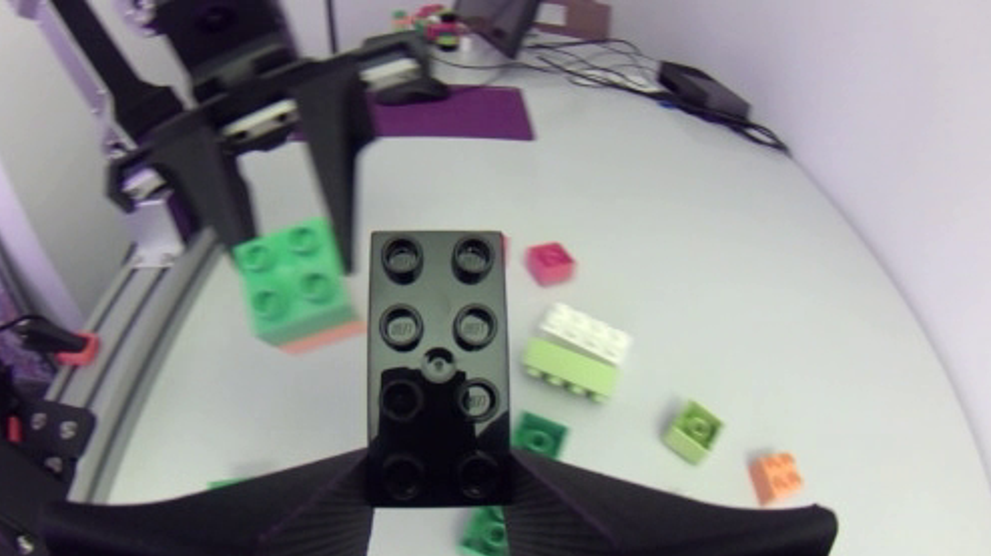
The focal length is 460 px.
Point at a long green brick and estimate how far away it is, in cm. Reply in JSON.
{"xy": [564, 368], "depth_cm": 28.9}
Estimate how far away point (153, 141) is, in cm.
15.1
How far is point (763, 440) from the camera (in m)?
0.278
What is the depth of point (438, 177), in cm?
51.1
